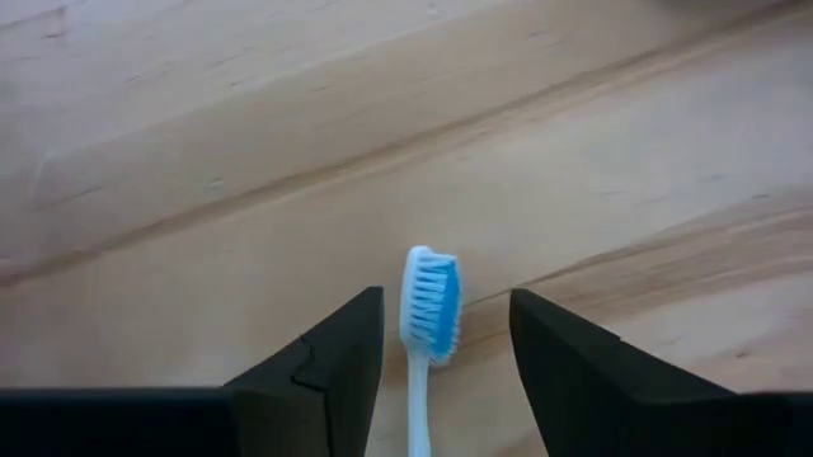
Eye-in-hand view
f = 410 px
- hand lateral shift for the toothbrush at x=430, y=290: 0.2 inches left
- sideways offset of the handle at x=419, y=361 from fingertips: 0.3 inches left
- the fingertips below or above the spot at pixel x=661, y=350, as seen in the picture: above
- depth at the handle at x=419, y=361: 4.9 inches
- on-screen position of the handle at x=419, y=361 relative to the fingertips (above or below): below
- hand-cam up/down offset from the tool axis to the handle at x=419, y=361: 0.9 inches down
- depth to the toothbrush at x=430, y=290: 4.4 inches
